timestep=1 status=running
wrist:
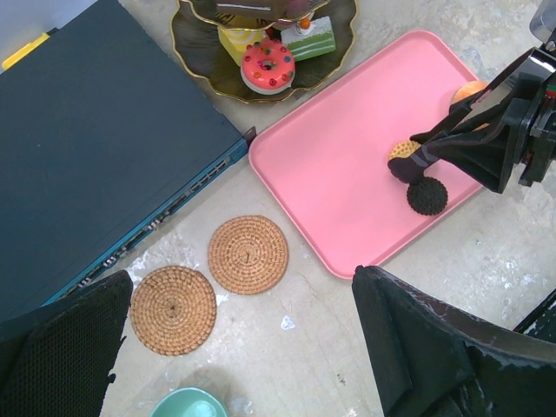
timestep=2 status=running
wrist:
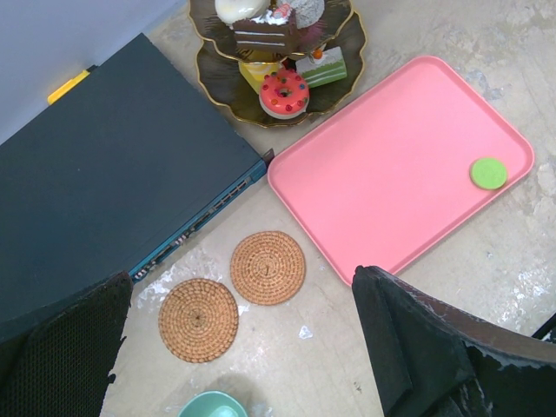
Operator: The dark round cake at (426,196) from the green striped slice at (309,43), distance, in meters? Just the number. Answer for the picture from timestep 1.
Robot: 0.242
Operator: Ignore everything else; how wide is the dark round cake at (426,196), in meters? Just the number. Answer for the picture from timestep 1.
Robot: 0.050
